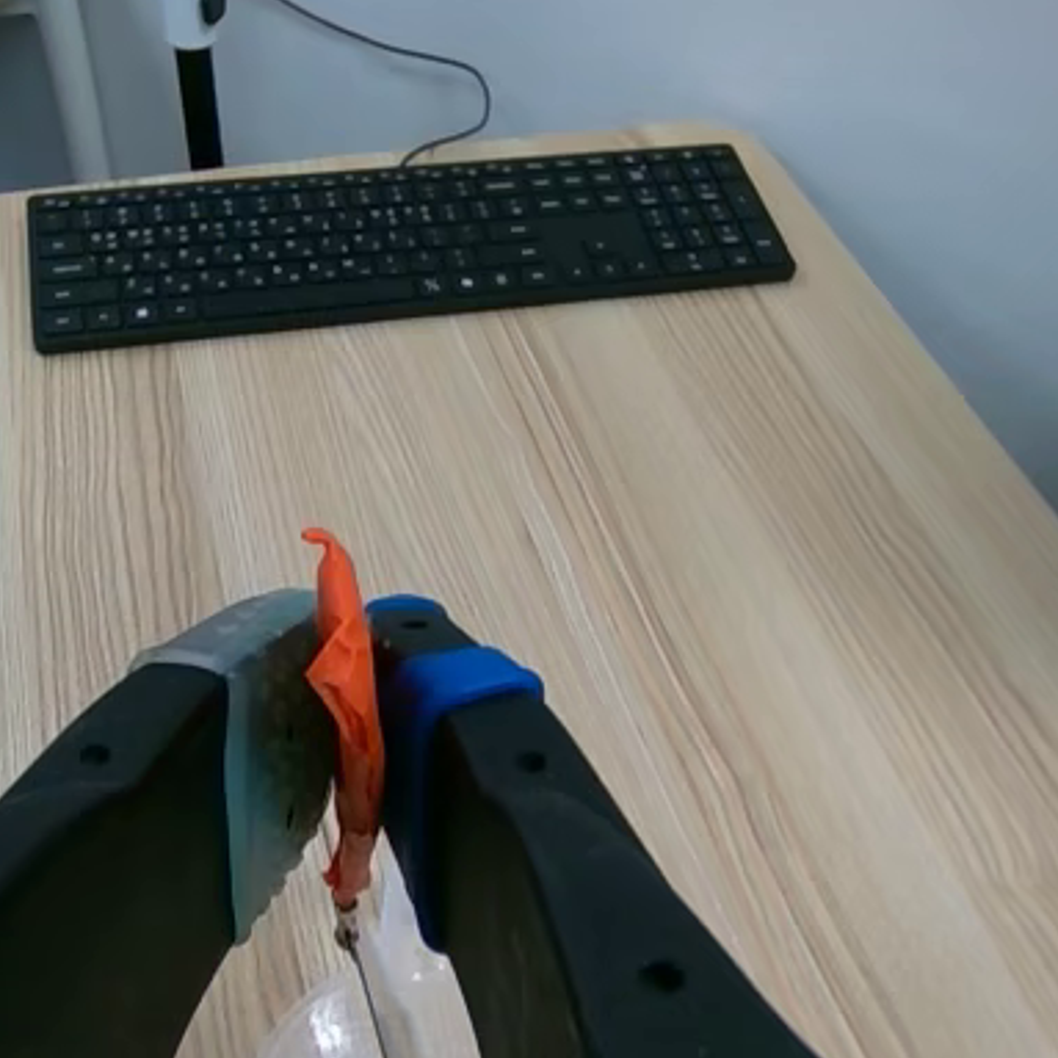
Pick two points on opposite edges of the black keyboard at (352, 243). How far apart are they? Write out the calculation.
Actual size ≈ 42.4 cm
Edges: (28, 276), (764, 202)
Size in pixels = √((764 - 28)² + (276 - 202)²) = 740 px
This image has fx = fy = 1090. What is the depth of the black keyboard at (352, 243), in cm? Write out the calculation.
Distance = focal length · actual size / size in pixels = 1090 · 42.4 / 740 = 62.5 cm
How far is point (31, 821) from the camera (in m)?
0.08
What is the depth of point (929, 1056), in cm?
37.1
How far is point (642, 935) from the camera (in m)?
0.07
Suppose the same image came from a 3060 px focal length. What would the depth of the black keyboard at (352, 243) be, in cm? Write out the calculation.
Distance = focal length · actual size / size in pixels = 3060 · 42.4 / 740 = 175.3 cm
